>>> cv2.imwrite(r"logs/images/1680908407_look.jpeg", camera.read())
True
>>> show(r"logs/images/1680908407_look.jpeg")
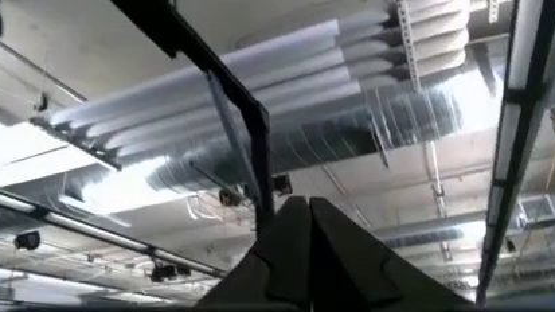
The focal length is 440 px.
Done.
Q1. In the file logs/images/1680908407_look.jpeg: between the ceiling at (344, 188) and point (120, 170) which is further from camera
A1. ceiling at (344, 188)

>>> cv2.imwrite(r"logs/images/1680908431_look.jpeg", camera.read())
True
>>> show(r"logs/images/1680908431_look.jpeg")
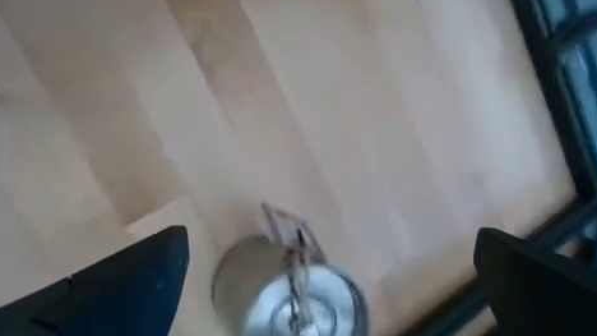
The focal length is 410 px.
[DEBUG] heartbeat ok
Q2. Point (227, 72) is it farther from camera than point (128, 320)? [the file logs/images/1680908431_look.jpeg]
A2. Yes.

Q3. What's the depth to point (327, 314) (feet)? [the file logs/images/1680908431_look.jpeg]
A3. 0.7

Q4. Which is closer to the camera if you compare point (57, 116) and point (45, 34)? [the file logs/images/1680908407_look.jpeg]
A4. point (45, 34)

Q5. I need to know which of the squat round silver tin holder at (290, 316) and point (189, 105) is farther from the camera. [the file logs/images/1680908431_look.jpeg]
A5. point (189, 105)

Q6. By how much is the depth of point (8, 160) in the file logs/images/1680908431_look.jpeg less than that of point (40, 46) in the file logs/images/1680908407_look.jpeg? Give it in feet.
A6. 6.0

